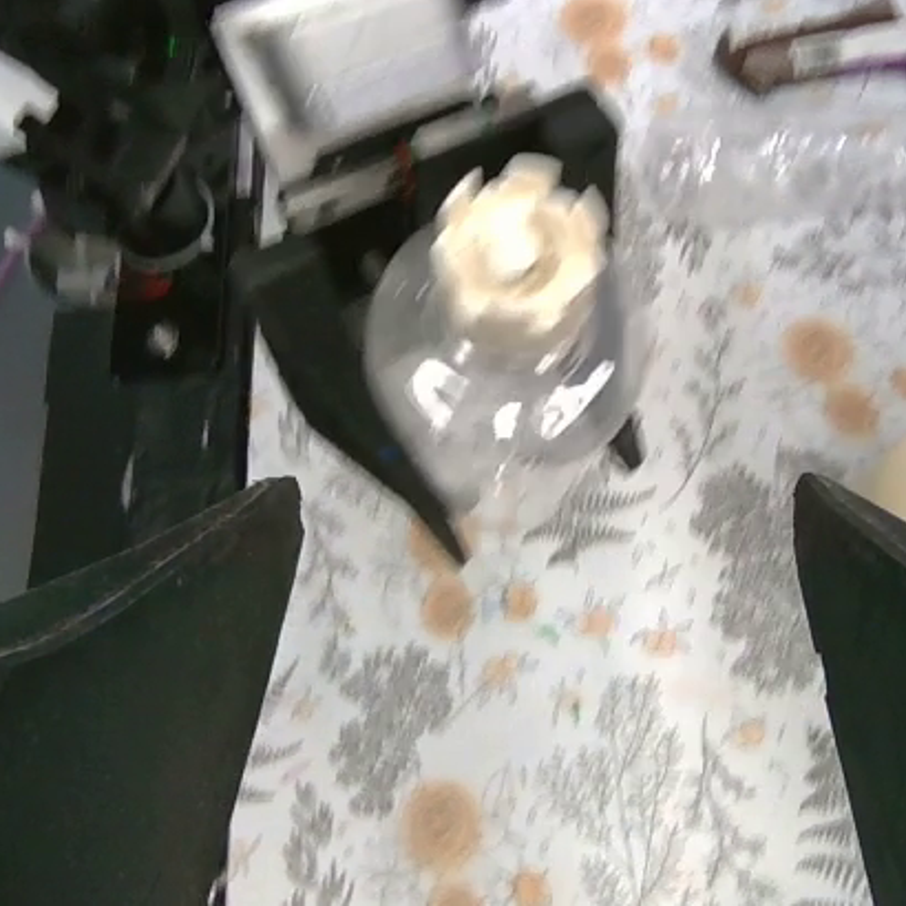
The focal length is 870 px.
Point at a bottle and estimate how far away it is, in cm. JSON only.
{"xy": [504, 352], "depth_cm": 16.8}
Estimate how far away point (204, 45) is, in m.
0.280
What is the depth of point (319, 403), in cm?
25.1
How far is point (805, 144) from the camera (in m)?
0.549
